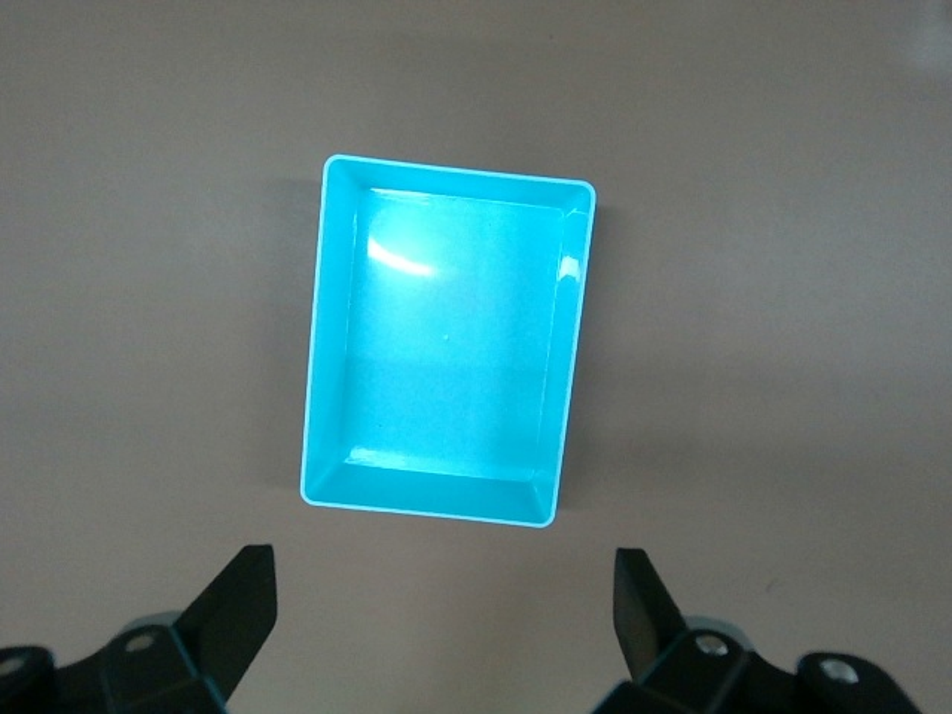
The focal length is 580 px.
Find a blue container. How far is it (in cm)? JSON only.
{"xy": [451, 281], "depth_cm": 61.5}
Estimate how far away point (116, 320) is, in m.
0.614
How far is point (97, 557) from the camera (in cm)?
64.4
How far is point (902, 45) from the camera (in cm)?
59.4
